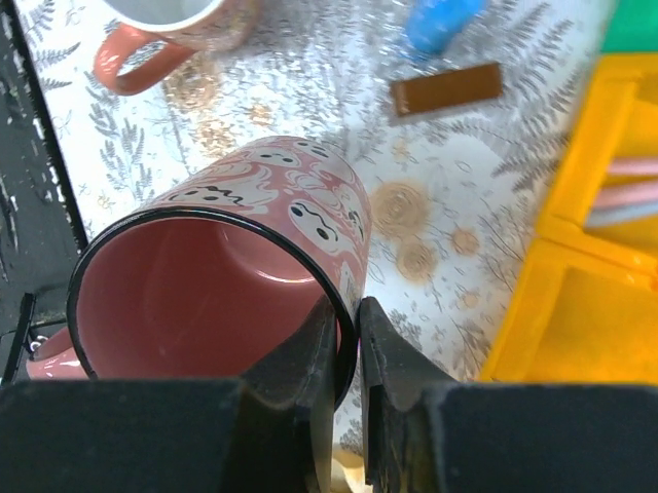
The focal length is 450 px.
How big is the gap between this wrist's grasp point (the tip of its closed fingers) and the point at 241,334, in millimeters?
57

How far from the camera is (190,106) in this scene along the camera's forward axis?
12.69 inches

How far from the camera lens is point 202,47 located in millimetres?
272

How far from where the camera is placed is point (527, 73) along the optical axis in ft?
0.987

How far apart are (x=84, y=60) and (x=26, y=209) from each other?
4.72 inches

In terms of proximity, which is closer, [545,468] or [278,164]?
[545,468]

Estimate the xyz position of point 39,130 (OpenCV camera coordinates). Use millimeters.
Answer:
(-211, -85, 334)

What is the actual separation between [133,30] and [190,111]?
91mm

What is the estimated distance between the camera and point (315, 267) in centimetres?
11.6

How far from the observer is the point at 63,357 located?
355 mm

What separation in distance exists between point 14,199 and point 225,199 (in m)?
0.305

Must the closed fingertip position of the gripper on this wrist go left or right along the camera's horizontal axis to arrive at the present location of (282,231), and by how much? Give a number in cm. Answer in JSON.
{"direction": "left", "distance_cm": 1.9}

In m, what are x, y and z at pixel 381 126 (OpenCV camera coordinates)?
(0.038, -0.085, 0.315)

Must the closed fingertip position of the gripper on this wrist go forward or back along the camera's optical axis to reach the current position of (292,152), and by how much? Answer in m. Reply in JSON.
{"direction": "forward", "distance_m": 0.034}

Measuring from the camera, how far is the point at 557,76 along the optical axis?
0.300m

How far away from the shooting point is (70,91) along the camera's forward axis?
0.327 meters

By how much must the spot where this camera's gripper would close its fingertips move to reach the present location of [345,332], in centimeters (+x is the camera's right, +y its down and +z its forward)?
(-0.2, 0.1, -4.1)

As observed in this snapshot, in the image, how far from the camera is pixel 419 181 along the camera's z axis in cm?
32.0

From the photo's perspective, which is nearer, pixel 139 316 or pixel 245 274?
pixel 139 316

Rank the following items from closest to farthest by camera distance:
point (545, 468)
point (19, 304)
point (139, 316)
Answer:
point (545, 468)
point (139, 316)
point (19, 304)

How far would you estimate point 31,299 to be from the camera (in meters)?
0.354

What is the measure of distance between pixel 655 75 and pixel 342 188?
21.4 cm

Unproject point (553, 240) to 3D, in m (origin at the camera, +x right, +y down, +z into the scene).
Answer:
(0.146, -0.004, 0.280)

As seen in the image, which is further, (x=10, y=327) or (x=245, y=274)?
(x=10, y=327)

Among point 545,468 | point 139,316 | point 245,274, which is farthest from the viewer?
point 245,274

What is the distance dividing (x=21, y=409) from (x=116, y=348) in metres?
0.125

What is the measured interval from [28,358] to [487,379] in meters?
0.354
